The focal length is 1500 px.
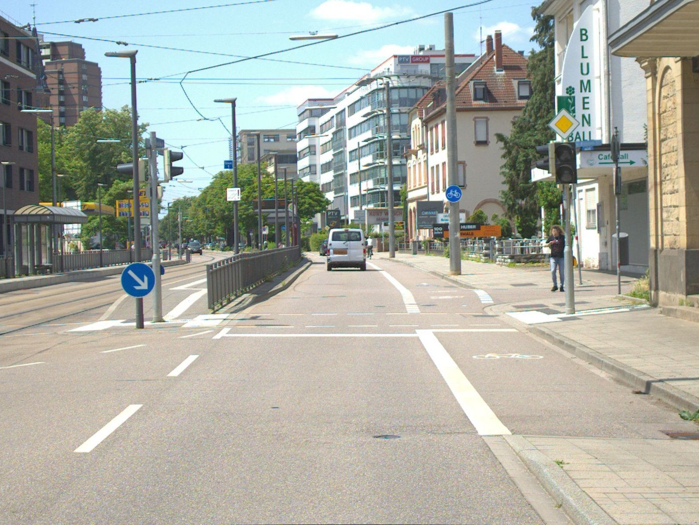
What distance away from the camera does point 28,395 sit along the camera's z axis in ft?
49.4

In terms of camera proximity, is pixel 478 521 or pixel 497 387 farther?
pixel 497 387

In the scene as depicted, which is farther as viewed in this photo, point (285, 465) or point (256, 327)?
point (256, 327)

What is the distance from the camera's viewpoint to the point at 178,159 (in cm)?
2701

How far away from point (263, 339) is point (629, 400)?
30.6ft

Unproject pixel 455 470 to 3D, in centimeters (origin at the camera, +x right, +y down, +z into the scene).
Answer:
(71, 138, 1001)

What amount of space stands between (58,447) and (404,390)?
5.07 m

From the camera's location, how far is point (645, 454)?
10889 mm

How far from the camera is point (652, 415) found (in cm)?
1353

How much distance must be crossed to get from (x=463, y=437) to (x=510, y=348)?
9.84 meters

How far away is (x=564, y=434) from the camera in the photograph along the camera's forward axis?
12.0 meters

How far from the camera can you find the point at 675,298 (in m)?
26.5

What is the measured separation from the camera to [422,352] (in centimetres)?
2065

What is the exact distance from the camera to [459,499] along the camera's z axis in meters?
8.76

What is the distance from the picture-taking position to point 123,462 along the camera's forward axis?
10.2 metres

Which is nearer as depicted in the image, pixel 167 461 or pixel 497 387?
pixel 167 461

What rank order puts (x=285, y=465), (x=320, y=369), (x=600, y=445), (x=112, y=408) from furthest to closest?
(x=320, y=369)
(x=112, y=408)
(x=600, y=445)
(x=285, y=465)

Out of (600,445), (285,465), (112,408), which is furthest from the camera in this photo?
(112,408)

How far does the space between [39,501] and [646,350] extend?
11971 mm

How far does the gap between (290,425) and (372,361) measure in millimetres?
6862

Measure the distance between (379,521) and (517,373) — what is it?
9578 mm

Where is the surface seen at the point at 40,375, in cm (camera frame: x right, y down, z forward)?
(-363, 132, 1754)

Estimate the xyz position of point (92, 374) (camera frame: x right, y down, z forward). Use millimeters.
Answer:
(-3014, 1306, 17531)
